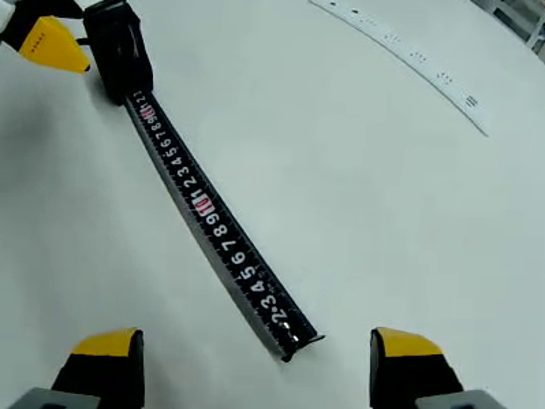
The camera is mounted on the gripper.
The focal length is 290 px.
- the blade at 215,220 observed depth: 17.4 centimeters
- the blade at 215,220 width estimate: 2.7 centimeters
